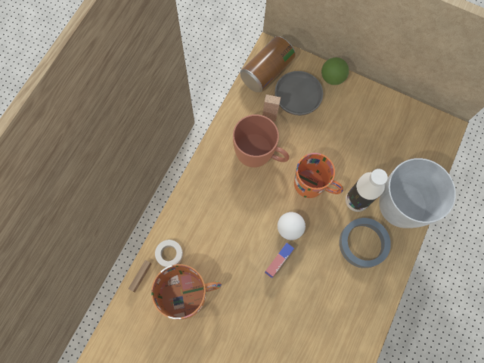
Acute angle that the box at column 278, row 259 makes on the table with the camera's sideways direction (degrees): 52
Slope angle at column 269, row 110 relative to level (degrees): 90
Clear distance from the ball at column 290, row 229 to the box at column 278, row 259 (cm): 0.9
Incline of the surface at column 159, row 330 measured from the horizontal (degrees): 0
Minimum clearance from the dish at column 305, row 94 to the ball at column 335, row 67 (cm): 1.1
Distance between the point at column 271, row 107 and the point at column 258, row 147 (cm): 9.5
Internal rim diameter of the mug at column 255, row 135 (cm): 8.8
